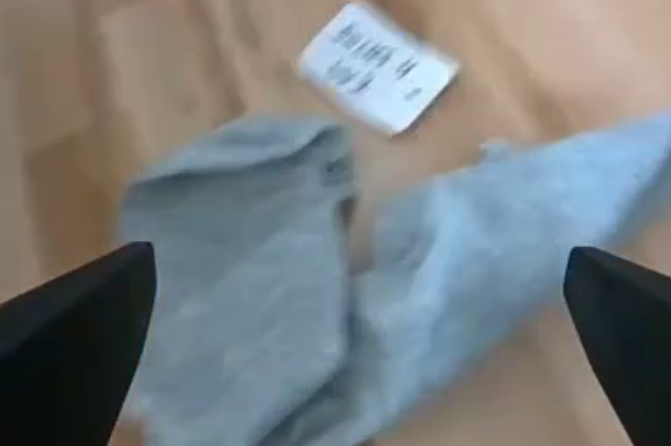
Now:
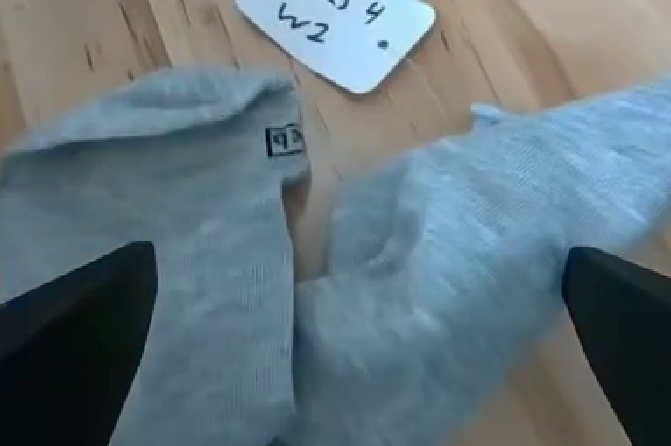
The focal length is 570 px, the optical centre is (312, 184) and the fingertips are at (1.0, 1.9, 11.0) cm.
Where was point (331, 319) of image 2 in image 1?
[372, 299]
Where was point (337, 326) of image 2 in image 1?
[379, 307]
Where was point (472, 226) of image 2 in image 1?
[476, 233]
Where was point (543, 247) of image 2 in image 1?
[533, 247]
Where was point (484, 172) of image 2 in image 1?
[487, 194]
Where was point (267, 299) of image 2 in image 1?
[325, 286]
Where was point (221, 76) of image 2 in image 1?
[287, 121]
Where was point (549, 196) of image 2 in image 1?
[538, 209]
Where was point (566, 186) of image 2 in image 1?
[551, 201]
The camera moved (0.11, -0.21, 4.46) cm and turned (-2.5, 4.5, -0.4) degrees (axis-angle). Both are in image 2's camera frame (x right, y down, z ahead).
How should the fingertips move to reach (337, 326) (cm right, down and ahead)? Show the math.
Same point in image 1: (379, 307)
Lens distortion: small
With the camera's turn undone = (379, 307) rotated by (2.5, -4.5, 0.4) degrees = (333, 281)
Disparity in y = 281 − 326 = -45 px
Pixels from centre = 281 − 184 = 97 px
Depth = (focal length × move down − pixels from centre × move ahead) ÷ disparity = (570 × (-0.21) − 97 × 4.46) ÷ (-45) = (-119.7 − 432.62) ÷ (-45) = -552.32 ÷ (-45) = 12.3 cm
Right of the camera = (x − centre x) × depth ÷ focal length = (337 − 312) × 12.3 ÷ 570 = 0.5 cm
Down from the camera = (y − centre y) × depth ÷ focal length = (326 − 184) × 12.3 ÷ 570 = 3.1 cm
From the fingertips = (right, down, depth) − fingertips = (0.5, 3.1, 12.3) − (1.0, 1.9, 11.0) = (-0.5, 1.2, 1.3) cm
Is that point where the fingertips would close? maybe
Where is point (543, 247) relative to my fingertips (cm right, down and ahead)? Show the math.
Same point in image 1: (533, 247)
Lens distortion: small
With the camera's turn undone = (533, 247) rotated by (2.5, -4.5, 0.4) degrees = (482, 222)
Disparity in x = 482 − 543 = -61 px
Pixels from centre = 482 − 312 = 170 px
Depth = (focal length × move right − pixels from centre × move ahead) ÷ disparity = (570 × 0.11 − 170 × 4.46) ÷ (-61) = (62.7 − 758.2) ÷ (-61) = -695.5 ÷ (-61) = 11.4 cm
Right of the camera = (x − centre x) × depth ÷ focal length = (543 − 312) × 11.4 ÷ 570 = 4.6 cm
Down from the camera = (y − centre y) × depth ÷ focal length = (247 − 184) × 11.4 ÷ 570 = 1.3 cm
From the fingertips = (right, down, depth) − fingertips = (4.6, 1.3, 11.4) − (1.0, 1.9, 11.0) = (3.6, -0.6, 0.4) cm
Is that point where the fingertips would close? maybe
